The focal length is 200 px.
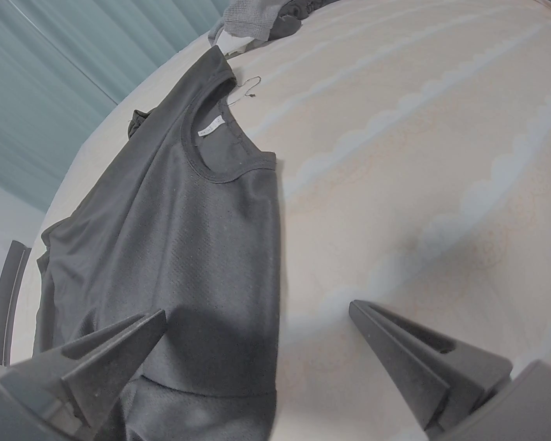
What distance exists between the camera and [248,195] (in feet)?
0.424

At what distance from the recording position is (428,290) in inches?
2.89

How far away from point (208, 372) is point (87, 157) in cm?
84.2

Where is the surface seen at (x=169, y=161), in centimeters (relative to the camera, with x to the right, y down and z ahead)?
(-10.2, -5.7, 17.4)

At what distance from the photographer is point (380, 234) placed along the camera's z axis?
9.2 cm

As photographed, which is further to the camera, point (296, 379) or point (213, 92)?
point (213, 92)

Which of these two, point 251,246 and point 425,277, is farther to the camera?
point 251,246

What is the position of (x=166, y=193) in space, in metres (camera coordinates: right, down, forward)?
(-0.095, -0.024, 0.160)

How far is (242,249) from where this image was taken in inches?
4.49

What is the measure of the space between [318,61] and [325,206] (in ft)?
0.590

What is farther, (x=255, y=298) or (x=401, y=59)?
(x=401, y=59)

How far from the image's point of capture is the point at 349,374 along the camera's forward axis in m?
0.071

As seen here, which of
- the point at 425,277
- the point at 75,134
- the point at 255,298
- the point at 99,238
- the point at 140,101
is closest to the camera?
the point at 425,277

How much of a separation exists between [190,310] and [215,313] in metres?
0.016

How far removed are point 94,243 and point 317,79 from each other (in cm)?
31.8

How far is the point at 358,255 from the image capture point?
92 millimetres

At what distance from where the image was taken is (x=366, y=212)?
0.099 meters

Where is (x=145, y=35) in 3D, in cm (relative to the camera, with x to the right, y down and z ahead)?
(-82.1, -121.2, 83.3)

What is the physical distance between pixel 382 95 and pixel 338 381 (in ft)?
0.580

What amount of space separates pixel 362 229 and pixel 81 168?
0.855 m

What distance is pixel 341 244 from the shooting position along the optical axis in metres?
0.097

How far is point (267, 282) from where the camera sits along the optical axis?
0.101 metres

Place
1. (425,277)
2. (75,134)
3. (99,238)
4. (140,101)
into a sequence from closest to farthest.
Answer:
(425,277)
(99,238)
(140,101)
(75,134)
